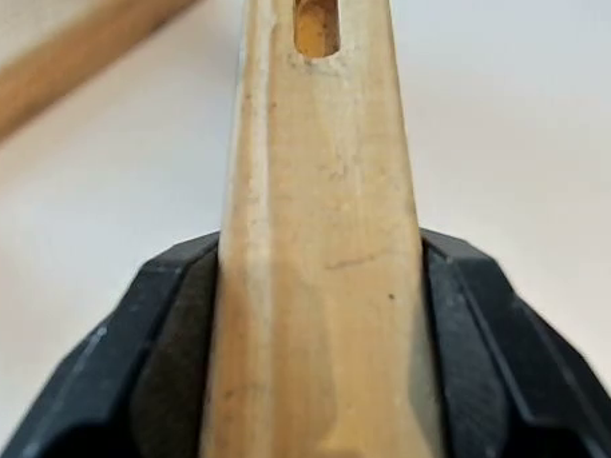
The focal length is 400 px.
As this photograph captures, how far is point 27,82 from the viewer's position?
18.2 centimetres

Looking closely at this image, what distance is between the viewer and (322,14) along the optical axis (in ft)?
0.372

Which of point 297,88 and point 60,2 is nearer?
point 297,88

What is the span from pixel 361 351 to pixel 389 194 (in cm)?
3.4

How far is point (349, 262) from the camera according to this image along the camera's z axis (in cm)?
8.2

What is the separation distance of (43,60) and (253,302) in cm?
17.2

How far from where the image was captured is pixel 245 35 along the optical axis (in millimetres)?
110

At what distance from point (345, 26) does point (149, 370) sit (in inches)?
3.71

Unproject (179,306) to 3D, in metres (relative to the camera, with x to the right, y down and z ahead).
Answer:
(-0.020, 0.013, 0.069)

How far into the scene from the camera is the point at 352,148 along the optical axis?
0.092 meters

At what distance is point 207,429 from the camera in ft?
0.237

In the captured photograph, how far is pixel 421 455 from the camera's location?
0.068 m

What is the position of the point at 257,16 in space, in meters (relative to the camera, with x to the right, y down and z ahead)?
(-0.013, -0.058, 0.110)

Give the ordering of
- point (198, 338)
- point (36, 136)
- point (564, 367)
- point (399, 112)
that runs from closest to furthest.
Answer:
point (564, 367)
point (198, 338)
point (399, 112)
point (36, 136)

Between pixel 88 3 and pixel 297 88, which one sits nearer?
pixel 297 88

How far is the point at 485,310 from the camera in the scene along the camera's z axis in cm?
6.2

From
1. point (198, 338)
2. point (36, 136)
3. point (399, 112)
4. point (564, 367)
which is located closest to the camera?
point (564, 367)

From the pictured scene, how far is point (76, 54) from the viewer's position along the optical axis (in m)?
0.195

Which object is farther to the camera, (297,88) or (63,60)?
(63,60)

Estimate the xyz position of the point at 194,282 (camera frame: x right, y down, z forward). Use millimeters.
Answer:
(-20, 10, 75)

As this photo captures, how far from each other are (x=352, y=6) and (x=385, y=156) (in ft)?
0.160

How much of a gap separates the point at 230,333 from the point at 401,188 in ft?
0.153
